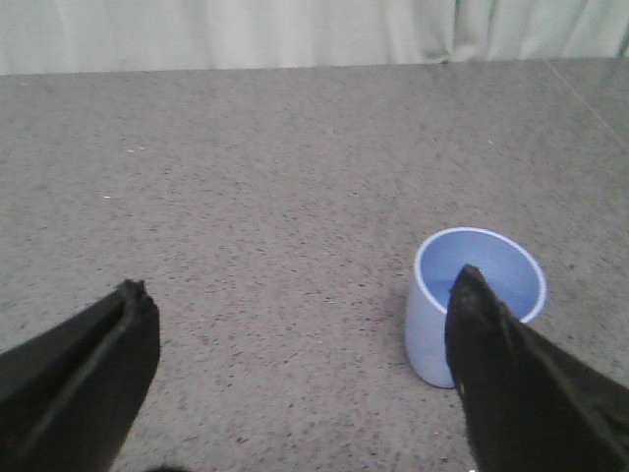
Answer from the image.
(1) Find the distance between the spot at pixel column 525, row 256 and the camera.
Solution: around 313 mm
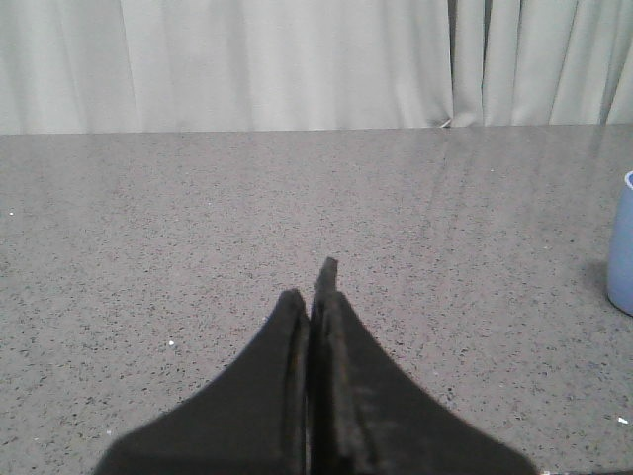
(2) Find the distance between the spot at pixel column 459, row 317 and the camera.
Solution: around 393 mm
